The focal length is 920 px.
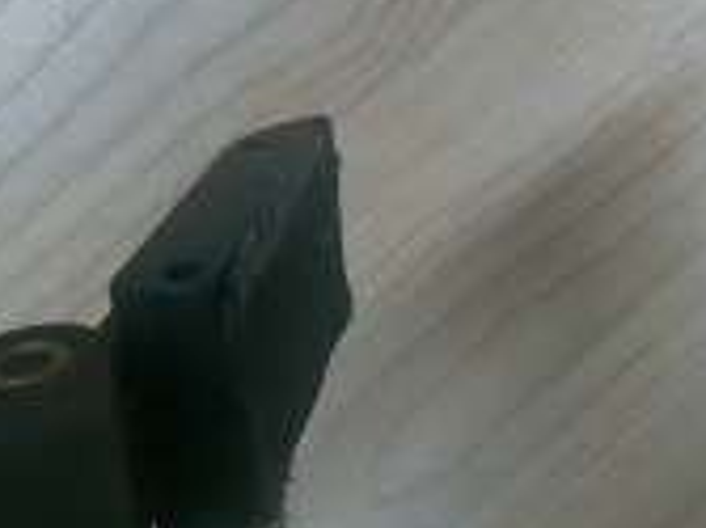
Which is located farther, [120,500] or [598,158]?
[598,158]

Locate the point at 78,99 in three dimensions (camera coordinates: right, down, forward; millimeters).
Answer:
(-40, -25, 145)

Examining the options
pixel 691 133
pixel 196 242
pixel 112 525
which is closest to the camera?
pixel 112 525

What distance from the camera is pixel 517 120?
135mm

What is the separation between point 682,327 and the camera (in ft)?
0.446

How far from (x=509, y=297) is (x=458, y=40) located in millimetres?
40

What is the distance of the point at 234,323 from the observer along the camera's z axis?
78 mm

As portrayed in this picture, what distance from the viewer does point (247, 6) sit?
0.139m

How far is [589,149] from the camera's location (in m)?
0.134

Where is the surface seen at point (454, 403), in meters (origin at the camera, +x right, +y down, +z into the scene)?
(0.016, 0.022, 0.144)

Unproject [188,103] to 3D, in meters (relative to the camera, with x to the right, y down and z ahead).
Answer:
(-0.024, -0.024, 0.143)

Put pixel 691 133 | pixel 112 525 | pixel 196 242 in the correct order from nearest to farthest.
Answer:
pixel 112 525 < pixel 196 242 < pixel 691 133

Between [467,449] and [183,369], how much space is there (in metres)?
0.076

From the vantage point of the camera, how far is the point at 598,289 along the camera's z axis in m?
0.137

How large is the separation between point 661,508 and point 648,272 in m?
0.038

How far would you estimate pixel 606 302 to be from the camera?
137 mm

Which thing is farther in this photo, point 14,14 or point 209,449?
point 14,14

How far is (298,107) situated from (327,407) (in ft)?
0.152

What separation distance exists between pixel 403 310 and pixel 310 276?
47mm

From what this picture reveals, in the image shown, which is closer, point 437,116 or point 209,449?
point 209,449

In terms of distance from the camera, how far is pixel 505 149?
0.136 meters

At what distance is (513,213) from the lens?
0.450ft
